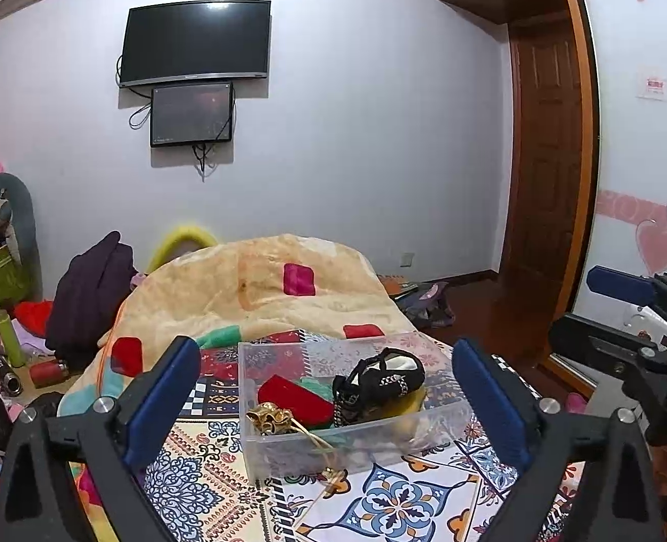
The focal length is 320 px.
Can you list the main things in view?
I can see a clear plastic box with small items in it, a patterned cloth, a heaped quilt, two wall-mounted screens, a wooden door and some clothes.
If I'm looking through this camera, how far away is the point at column 445, row 147, in inches? Answer in a sentence.
The depth is 70.8 in.
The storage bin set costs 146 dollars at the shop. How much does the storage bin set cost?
The storage bin set costs 146 dollars.
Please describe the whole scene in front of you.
This looks like a bedroom with pale walls, where a clear box of small items sits on a colourfully patterned cloth. Behind it is a heaped yellowish quilt, and two dark screens hang on the wall above. A brown wooden door stands on the right, and clothes and other belongings are piled on the left.
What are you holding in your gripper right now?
Nothing, the jaws look empty.
Is the heaped quilt at column 276, row 299 further away from the camera than the red pouch at column 296, row 399? Yes or no?
yes
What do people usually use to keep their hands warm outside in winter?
Gloves or mittens.
Find the distance between the gold ornament at column 270, row 419 and the camera. Answer in inches. Answer in a sentence.
It's roughly 9.9 in from the lens.
I want the one farther from the camera, the point at column 329, row 166 or the point at column 294, row 324. Answer in a sentence.
The point at column 329, row 166 lies farther out.
